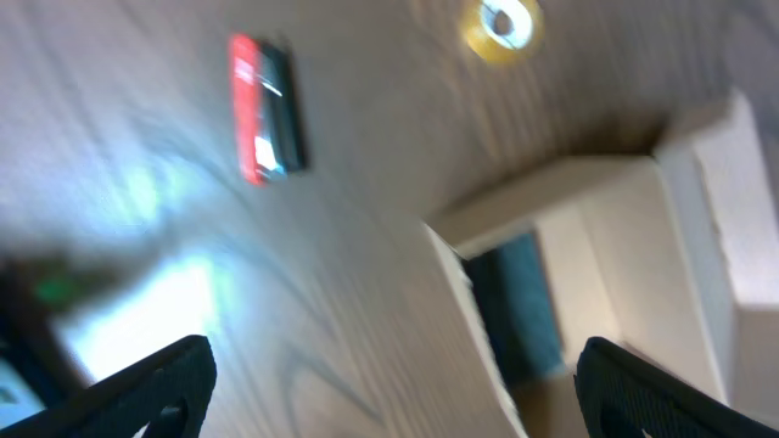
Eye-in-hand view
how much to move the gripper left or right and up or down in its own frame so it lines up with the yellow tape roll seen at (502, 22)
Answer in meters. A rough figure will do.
0.08 right; 0.08 up
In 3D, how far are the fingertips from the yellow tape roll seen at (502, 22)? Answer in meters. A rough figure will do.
0.29
